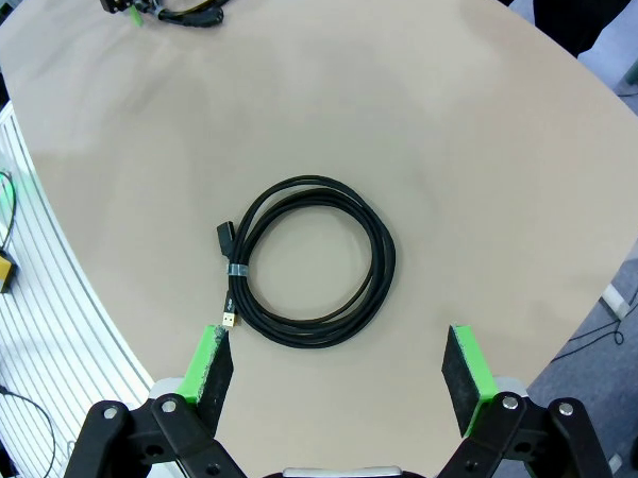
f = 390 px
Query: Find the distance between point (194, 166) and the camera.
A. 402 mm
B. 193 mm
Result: A. 402 mm
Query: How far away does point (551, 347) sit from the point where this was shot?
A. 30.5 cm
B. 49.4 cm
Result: A. 30.5 cm
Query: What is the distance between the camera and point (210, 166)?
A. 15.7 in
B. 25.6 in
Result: A. 15.7 in
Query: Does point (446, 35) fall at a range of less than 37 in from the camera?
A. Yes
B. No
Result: A. Yes
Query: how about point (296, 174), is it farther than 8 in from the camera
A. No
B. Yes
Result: B. Yes
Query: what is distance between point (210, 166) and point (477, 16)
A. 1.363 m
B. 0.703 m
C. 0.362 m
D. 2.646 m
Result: C. 0.362 m
